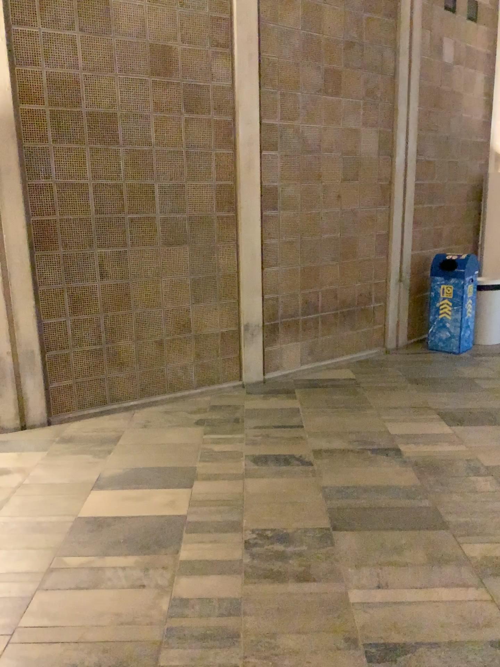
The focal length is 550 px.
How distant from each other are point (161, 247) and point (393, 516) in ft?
8.89

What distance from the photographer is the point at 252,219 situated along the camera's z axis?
482cm

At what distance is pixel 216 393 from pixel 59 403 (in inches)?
51.4

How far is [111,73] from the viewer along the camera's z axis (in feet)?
13.3

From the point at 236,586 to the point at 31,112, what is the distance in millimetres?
3317

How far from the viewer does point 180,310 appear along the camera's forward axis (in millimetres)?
4680

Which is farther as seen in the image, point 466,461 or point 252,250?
point 252,250

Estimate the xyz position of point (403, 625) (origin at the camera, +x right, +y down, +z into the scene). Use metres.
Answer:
(0.61, 1.18, 2.18)

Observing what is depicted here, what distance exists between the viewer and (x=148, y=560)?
8.59ft

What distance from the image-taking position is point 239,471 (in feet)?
11.4

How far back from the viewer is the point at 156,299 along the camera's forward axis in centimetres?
456

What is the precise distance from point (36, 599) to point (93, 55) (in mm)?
3518

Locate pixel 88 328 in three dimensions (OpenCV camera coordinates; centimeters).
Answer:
(-126, 2, 433)

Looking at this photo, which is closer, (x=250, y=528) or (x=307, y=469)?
(x=250, y=528)

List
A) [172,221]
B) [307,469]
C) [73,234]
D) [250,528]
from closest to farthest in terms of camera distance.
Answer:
[250,528] → [307,469] → [73,234] → [172,221]

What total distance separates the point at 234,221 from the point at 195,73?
1206 millimetres

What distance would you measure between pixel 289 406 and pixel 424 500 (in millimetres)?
1643

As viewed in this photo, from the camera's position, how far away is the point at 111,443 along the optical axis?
392cm

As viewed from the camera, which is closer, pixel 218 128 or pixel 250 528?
pixel 250 528

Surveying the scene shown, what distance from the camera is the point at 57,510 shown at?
3.06 meters

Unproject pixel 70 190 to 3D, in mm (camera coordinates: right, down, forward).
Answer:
(-1316, -1001, 4070)

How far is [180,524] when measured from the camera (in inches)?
115

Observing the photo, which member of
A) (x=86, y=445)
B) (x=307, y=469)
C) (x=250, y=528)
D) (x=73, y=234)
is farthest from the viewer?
(x=73, y=234)
